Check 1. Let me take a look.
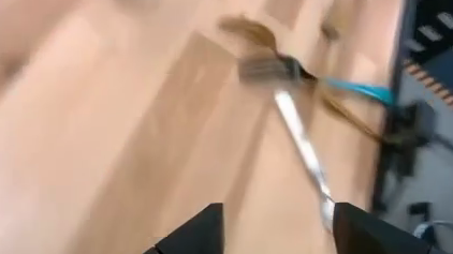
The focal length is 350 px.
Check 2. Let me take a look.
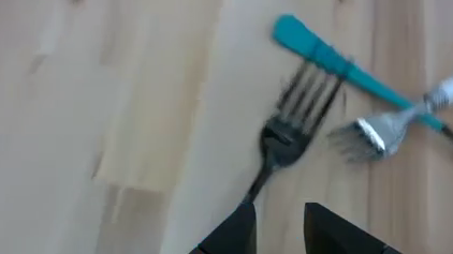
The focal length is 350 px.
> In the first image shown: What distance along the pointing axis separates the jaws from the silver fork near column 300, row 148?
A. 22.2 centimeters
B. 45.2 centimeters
A
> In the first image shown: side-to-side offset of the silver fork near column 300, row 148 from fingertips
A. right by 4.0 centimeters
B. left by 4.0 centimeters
A
